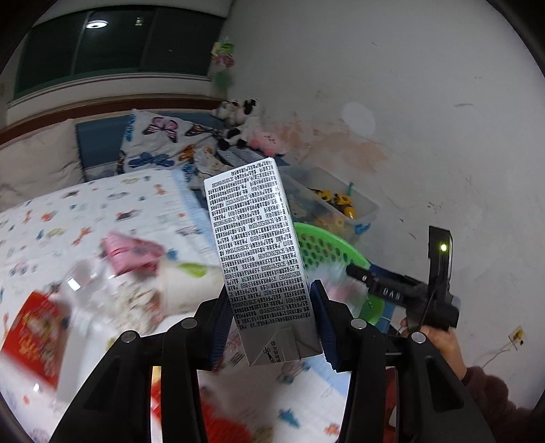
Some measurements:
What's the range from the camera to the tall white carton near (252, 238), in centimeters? 10.5cm.
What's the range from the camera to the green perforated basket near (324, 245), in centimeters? 49.1cm.
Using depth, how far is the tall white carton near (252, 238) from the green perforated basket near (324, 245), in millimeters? It comes to 410mm.
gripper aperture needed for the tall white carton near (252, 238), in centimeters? Roughly 4.1cm.
